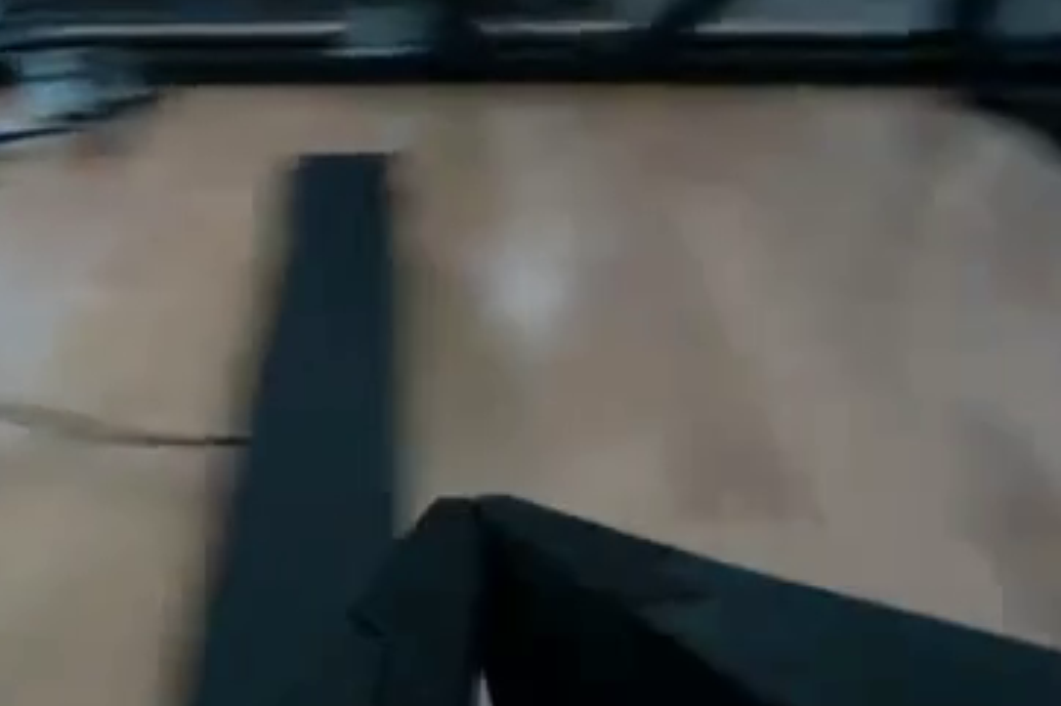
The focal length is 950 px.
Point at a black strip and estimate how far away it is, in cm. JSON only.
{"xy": [312, 499], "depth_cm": 29.9}
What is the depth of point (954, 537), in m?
0.291
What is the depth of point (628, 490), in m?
0.311
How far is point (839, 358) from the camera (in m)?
0.375
